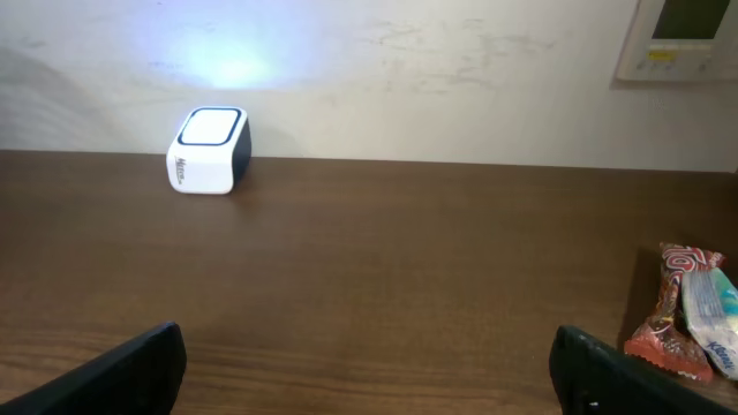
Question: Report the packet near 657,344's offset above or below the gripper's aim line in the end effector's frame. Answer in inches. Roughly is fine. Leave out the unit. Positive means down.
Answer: 5

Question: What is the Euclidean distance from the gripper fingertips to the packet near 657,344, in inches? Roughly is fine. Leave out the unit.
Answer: 11

